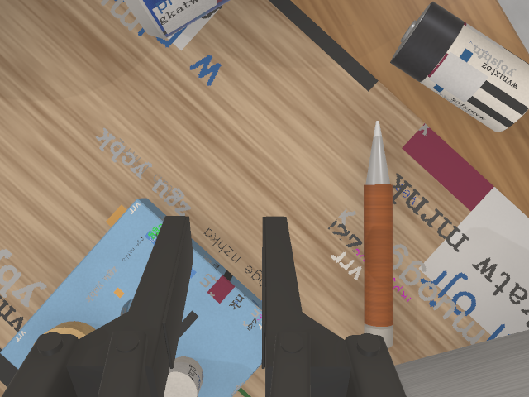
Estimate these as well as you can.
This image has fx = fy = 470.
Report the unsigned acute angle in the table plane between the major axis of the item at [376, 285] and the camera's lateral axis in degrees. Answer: 90
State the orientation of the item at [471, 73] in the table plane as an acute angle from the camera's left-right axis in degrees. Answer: 33
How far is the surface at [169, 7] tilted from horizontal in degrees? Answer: 78
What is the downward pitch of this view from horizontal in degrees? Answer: 89
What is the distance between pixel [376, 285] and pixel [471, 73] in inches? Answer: 3.4
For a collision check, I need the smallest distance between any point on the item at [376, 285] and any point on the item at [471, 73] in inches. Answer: 0.8
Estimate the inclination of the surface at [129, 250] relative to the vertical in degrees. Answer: 90
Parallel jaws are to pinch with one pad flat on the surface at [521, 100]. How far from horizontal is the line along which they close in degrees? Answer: 71
